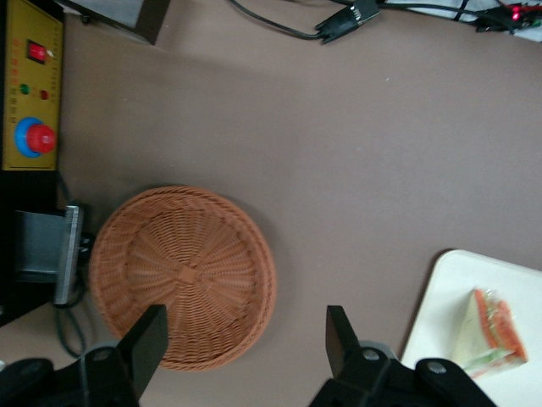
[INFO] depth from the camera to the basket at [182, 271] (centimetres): 53.7
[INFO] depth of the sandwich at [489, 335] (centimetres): 45.4
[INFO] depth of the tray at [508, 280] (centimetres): 52.0
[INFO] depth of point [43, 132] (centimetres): 47.1
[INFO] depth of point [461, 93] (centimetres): 49.4
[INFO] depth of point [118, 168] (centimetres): 54.2
